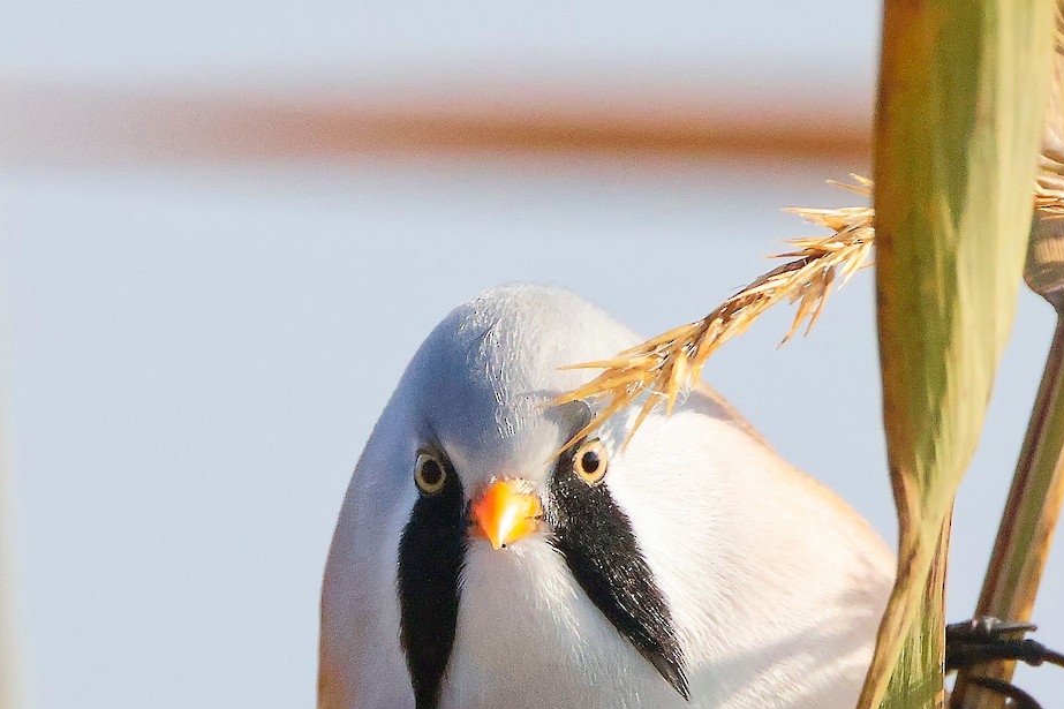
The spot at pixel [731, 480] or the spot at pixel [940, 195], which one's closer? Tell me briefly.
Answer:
The spot at pixel [940, 195] is in front.
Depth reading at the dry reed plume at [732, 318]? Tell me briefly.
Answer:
It's 23.6 centimeters away.
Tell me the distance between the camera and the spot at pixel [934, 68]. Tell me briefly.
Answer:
The camera is 21.0 centimeters from the spot at pixel [934, 68].
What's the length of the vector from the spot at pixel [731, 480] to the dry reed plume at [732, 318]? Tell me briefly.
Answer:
Looks like 10.8 centimeters.
